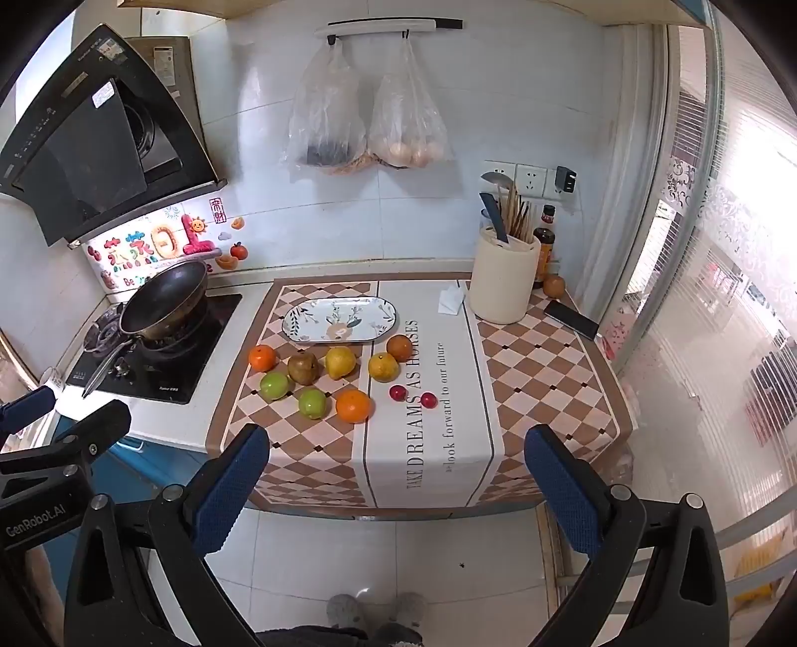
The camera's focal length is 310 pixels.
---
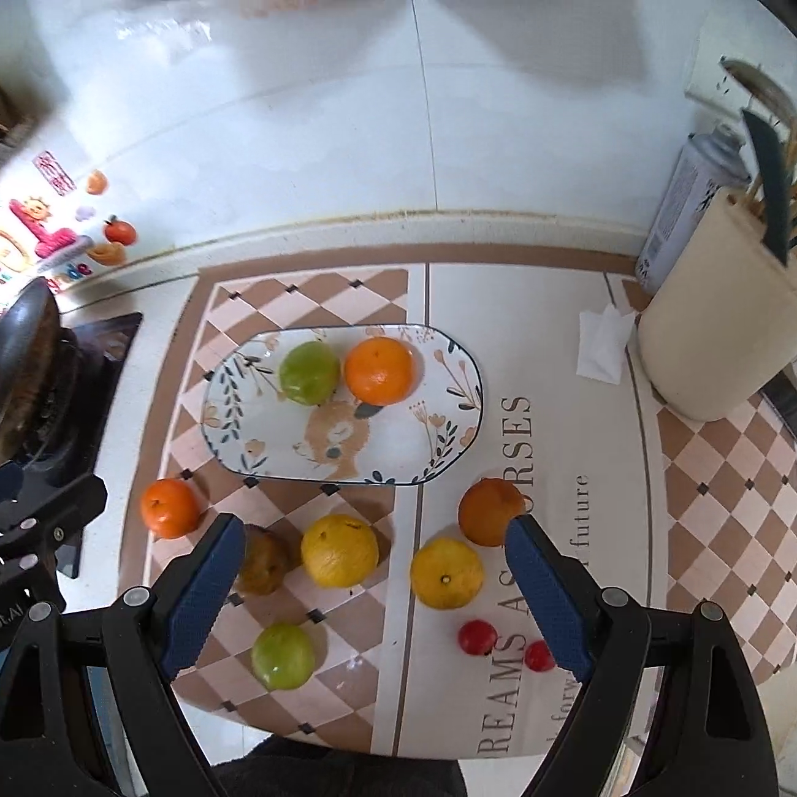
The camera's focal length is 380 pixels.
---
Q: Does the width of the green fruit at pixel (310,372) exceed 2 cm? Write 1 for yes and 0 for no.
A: 1
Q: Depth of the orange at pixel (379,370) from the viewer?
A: approximately 31.9 cm
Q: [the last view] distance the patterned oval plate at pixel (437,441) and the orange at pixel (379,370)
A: approximately 8.1 cm
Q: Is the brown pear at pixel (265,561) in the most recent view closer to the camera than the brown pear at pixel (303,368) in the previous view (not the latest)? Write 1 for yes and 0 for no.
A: 1
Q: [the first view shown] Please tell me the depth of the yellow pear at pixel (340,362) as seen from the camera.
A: approximately 59.9 cm
